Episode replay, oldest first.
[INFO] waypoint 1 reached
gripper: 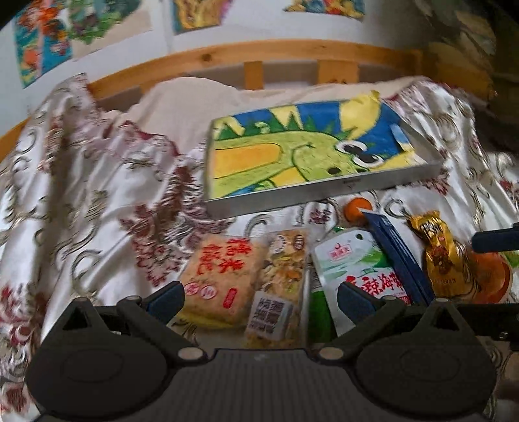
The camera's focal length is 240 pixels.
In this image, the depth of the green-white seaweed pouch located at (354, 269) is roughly 190 mm.
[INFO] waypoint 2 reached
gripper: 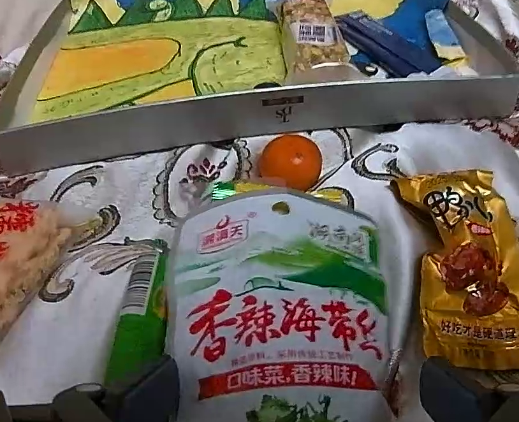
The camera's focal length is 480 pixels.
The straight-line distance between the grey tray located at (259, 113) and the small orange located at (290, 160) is 43 mm.
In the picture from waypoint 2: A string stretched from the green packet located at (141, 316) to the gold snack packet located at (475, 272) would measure 139 mm.
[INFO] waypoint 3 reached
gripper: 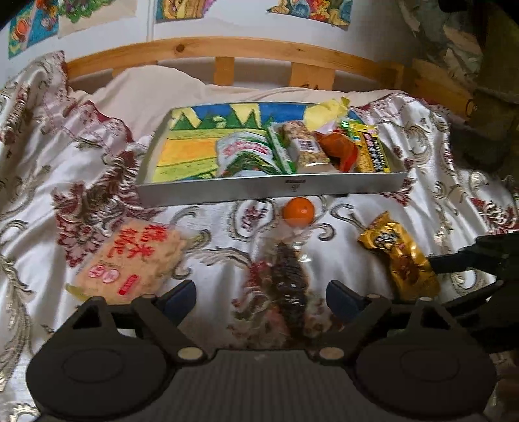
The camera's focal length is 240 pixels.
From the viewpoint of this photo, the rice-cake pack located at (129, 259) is 176 mm away.
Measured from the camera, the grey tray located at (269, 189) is 274 mm away.
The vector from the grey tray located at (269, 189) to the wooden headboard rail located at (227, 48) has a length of 421 mm.
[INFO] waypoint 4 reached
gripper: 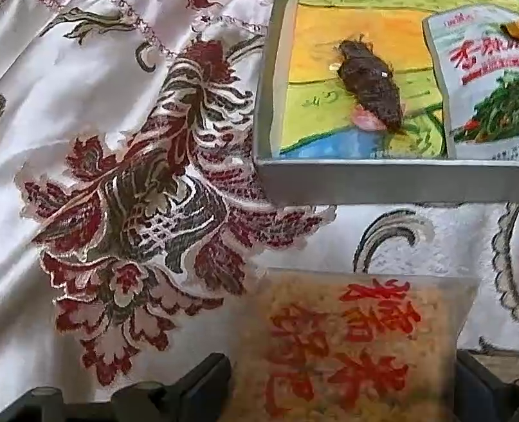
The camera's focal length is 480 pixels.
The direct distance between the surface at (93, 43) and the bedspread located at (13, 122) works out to 78 mm.
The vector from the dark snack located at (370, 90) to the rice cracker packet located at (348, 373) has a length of 173 mm.
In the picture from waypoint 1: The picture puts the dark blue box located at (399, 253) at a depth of 204 mm.
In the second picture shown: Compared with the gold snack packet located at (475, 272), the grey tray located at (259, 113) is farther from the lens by 87 mm.
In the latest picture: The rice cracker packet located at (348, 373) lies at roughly 133 mm from the camera.
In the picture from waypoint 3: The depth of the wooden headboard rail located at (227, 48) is 447 mm.
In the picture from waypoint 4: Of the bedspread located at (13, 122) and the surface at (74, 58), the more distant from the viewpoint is the surface at (74, 58).
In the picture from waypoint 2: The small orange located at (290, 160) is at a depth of 250 mm.
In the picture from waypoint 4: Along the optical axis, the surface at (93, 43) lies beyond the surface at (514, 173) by 80 mm.
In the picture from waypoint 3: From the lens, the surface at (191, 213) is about 262 mm away.
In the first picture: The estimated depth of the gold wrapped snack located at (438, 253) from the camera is 203 mm.
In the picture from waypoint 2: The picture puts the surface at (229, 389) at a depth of 140 mm.
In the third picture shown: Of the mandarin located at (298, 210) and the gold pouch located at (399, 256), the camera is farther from the mandarin.
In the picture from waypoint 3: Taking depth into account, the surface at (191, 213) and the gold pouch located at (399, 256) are 222 mm apart.
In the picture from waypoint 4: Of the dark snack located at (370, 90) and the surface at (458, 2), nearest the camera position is the dark snack located at (370, 90).
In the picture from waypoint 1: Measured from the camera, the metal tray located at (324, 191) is 292 mm away.
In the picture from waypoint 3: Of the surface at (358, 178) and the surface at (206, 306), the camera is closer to the surface at (206, 306).
